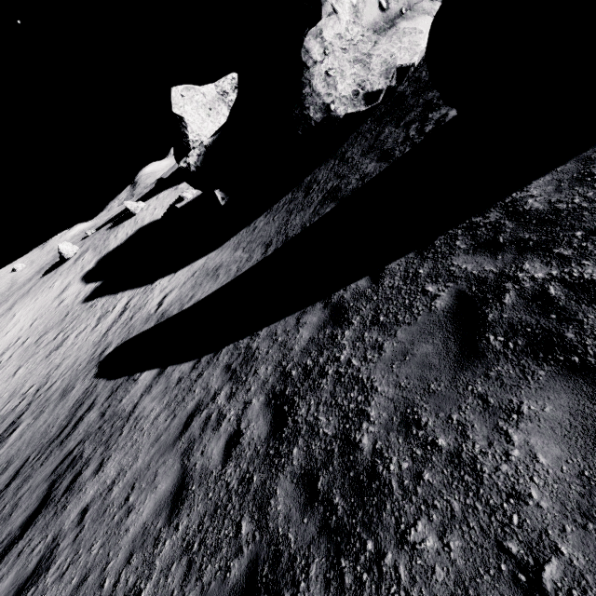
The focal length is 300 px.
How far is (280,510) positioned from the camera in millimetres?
3527

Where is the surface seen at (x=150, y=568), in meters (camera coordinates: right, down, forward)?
(-2.05, 3.76, 4.14)

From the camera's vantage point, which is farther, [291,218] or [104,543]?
[291,218]

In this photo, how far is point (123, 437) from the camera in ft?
25.9

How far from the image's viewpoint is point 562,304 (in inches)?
121

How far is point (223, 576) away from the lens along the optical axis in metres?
3.37

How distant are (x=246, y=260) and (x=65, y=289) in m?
24.9

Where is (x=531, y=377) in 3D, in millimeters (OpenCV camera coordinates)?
(2168, 740, 2770)

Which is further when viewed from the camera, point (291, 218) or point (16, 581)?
point (291, 218)

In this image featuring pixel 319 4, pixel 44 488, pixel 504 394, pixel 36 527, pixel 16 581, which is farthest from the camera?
pixel 319 4

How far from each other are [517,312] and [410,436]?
1.83 metres

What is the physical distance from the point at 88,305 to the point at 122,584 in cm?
2427

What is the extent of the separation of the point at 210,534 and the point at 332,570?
2025 mm

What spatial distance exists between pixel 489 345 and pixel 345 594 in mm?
2728

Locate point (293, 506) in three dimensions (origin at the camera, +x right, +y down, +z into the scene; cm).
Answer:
(-5, 241, 346)

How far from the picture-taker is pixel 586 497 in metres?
2.01

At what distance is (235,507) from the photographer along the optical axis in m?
4.03

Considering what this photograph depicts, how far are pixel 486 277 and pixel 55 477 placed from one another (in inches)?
465

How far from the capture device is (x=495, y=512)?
88.6 inches

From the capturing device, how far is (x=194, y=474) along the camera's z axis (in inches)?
200

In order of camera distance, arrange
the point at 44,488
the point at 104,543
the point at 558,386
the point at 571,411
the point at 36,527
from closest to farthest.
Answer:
the point at 571,411 → the point at 558,386 → the point at 104,543 → the point at 36,527 → the point at 44,488

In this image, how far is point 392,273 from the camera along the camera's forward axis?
5602 mm
